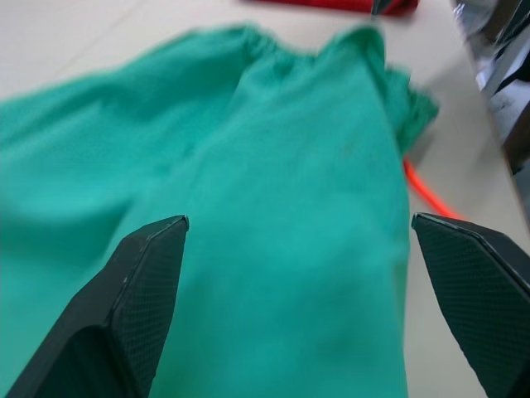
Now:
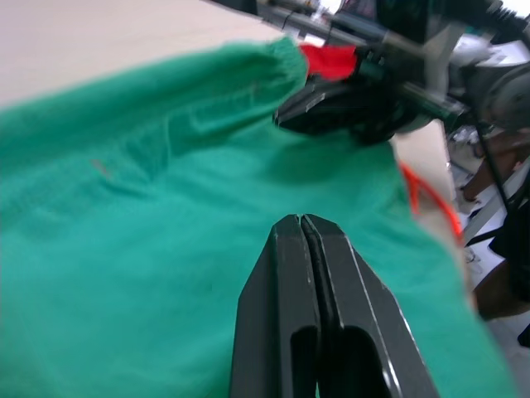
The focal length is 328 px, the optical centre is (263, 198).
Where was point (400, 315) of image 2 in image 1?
on the gripper
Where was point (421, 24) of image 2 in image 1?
out of view
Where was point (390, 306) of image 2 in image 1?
on the gripper
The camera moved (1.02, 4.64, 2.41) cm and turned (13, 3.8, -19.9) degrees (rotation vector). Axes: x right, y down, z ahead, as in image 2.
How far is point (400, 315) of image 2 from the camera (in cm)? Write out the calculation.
In image 1: it moves with the camera, so can't triangulate
Estimated depth ≈ 6.1 cm
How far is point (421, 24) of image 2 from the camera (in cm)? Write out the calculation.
In image 1: out of view, so can't triangulate
Estimated depth ≈ 18.6 cm
